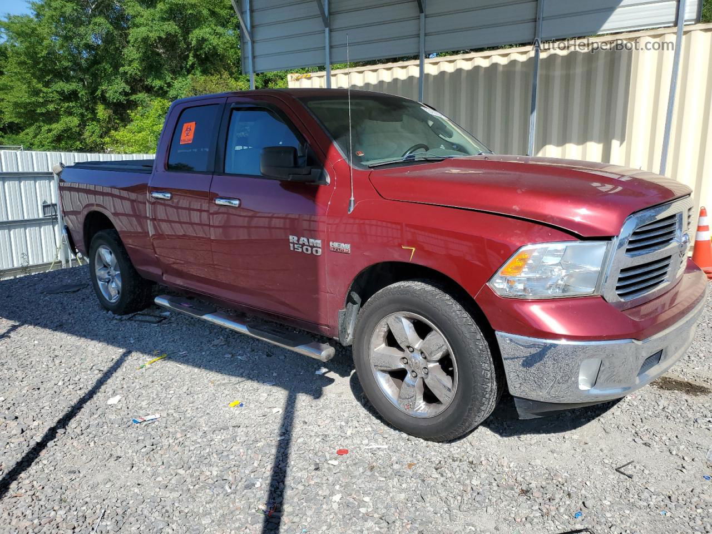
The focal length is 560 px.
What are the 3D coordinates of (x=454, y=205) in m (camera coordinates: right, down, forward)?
(0.51, -0.32, 2.89)

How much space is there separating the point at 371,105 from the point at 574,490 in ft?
9.28

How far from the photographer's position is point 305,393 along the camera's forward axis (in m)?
3.94

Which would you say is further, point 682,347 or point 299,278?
point 299,278

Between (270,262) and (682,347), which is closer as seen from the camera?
(682,347)

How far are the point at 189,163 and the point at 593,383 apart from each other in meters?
3.49

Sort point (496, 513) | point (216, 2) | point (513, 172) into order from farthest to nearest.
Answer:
point (216, 2)
point (513, 172)
point (496, 513)

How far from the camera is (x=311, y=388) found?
4.01 metres

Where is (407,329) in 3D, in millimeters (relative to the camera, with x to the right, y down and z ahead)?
(287, 349, 3127)

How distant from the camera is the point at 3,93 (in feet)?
146

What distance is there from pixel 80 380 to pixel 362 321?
2.43 m

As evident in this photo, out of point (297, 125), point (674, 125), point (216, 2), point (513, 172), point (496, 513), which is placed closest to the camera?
point (496, 513)

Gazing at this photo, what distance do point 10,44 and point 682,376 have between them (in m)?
52.9

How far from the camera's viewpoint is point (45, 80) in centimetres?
4203

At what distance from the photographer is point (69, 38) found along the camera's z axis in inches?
1574

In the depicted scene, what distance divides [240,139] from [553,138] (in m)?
6.24

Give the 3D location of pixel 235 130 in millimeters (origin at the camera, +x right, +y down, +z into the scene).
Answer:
(-924, -1038, 4277)

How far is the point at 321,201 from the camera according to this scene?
349cm

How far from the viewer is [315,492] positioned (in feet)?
9.25

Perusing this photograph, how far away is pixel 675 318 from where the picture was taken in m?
2.90

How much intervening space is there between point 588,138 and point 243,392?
703cm

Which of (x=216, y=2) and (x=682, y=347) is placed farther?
(x=216, y=2)

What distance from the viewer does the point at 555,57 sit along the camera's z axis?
8648 mm
